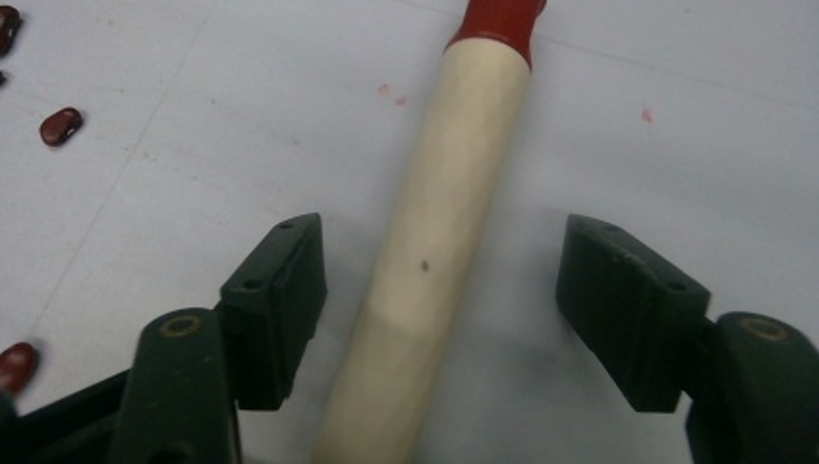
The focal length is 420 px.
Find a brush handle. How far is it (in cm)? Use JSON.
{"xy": [439, 211], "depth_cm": 9.6}
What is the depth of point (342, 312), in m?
0.11
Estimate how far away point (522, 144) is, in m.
0.12
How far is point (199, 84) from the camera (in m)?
0.12
